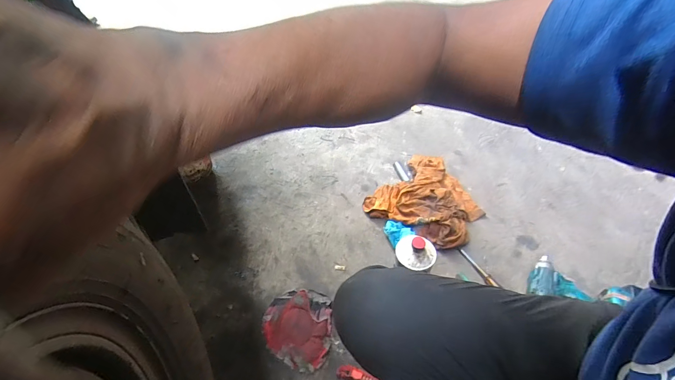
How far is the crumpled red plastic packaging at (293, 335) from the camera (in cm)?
77.4
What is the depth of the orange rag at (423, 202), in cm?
102.8
